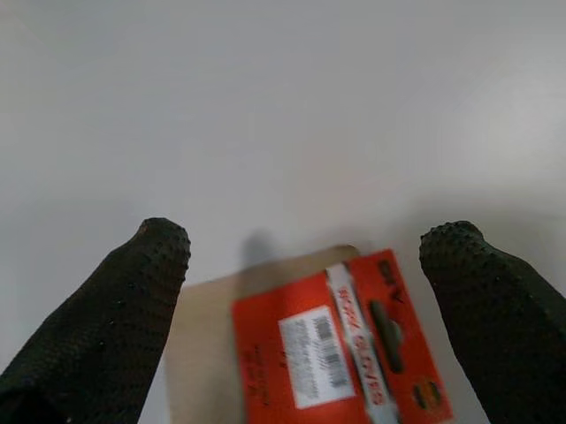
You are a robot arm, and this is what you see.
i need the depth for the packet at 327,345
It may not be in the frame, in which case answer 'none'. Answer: 12.1 centimetres
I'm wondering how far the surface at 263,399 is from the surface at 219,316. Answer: 3.5 centimetres
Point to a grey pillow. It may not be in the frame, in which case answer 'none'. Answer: none
